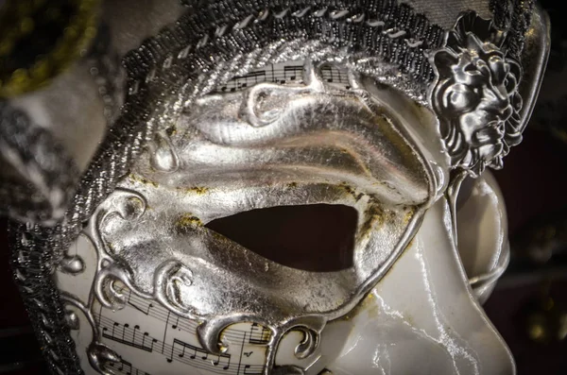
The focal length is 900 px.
* **distance from camera to the mask eye hole:** 22.6 centimeters
* **depth reading for pixel (400, 124):** 19.4 centimeters
* **3D distance between the mask eye hole located at (296, 234) and pixel (440, 96):** 5.5 centimeters
